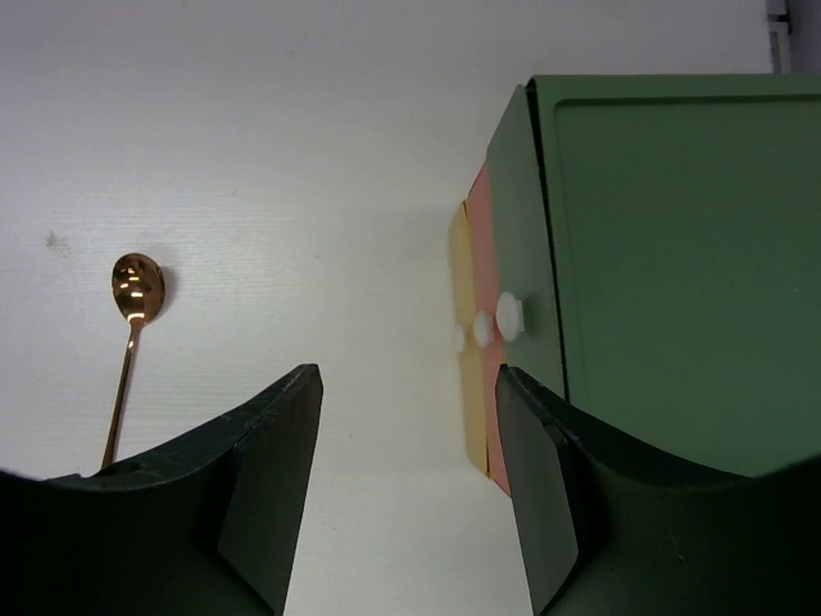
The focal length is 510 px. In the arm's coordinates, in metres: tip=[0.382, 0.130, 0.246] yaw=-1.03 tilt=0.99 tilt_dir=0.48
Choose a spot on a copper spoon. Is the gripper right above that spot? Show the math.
Copper spoon: at (137, 290)
Spot straight below the gripper: (381, 374)
Error right in the picture ≈ -0.176 m
Error up in the picture ≈ 0.060 m
Picture right, in the arm's axes = (cos(yaw), sin(yaw)) = (cos(-1.03), sin(-1.03)) = (0.515, -0.857)
Picture up, in the arm's axes = (-sin(yaw), cos(yaw)) = (0.857, 0.515)
Move = error right × picture right + error up × picture up = -0.176 × (0.515, -0.857) + 0.060 × (0.857, 0.515) = (-0.039, 0.182) m
Goal = tip + move = (0.382, 0.130) + (-0.039, 0.182) = (0.343, 0.312) m
Length of the move = √((-0.039)² + 0.182²) = 0.186 m
Lined up (within 0.02 m)? 0.186 ≥ 0.02, so no
